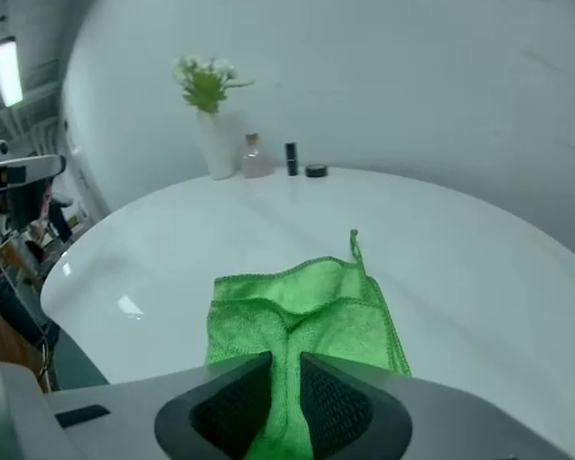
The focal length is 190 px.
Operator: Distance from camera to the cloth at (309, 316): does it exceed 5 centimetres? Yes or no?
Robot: yes
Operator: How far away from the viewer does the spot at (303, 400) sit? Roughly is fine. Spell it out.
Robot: eight centimetres
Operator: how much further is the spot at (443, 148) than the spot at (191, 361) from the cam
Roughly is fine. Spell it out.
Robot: twenty-three centimetres
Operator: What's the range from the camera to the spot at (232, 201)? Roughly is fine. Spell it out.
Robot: thirty-six centimetres
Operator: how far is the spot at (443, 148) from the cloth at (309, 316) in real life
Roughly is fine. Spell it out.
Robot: forty-six centimetres
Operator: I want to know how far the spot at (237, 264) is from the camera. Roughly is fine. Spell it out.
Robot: twenty centimetres
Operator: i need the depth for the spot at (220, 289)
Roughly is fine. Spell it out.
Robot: fourteen centimetres
